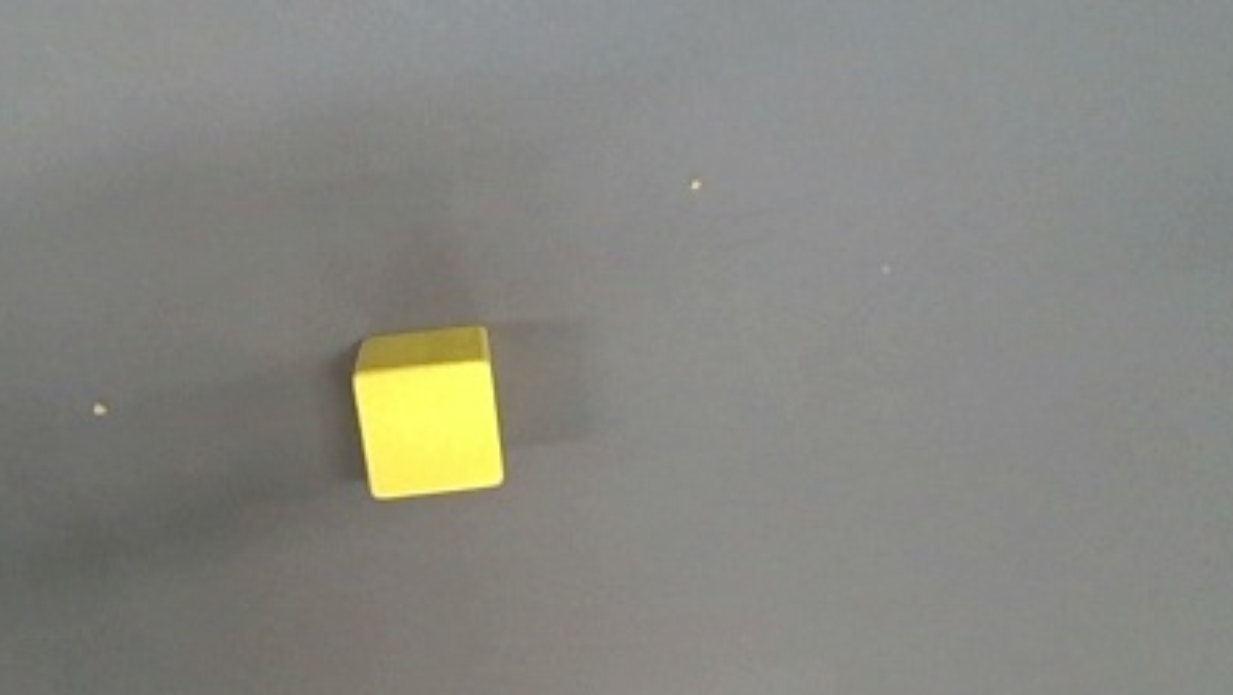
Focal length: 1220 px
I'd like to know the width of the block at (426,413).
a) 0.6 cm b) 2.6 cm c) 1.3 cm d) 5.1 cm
d
